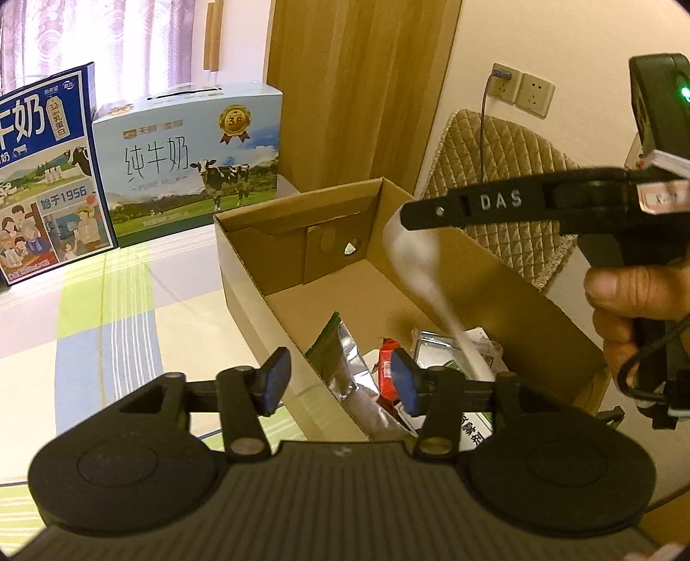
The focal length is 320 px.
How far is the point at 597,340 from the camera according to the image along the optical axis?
59.2 centimetres

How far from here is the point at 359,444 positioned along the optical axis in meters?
0.06

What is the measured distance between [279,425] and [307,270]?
190mm

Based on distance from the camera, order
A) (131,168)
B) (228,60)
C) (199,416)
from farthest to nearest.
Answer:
(228,60) → (131,168) → (199,416)

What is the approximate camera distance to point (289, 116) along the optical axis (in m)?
0.57

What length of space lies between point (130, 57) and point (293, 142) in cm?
89.6

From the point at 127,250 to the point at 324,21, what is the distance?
0.53 metres

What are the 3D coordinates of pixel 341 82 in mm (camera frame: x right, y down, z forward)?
(-4, -402, 582)

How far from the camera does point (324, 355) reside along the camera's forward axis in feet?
0.86

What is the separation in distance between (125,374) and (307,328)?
212 mm

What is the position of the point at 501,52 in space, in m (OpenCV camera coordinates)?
(0.378, -0.537, 0.565)

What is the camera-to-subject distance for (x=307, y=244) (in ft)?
1.20

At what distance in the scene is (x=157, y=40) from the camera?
80.3cm

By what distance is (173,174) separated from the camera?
0.39 metres

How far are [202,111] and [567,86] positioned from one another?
2.309ft

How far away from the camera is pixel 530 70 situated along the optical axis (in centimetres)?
53.0

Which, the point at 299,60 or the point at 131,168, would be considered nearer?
the point at 131,168

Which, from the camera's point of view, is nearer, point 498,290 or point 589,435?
point 589,435

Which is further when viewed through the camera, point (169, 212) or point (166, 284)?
point (169, 212)

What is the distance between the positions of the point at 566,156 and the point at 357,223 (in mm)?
491

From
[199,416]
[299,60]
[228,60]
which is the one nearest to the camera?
[199,416]

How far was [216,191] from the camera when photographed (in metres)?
0.44

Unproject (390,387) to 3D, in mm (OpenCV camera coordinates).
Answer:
(36, 86, 238)
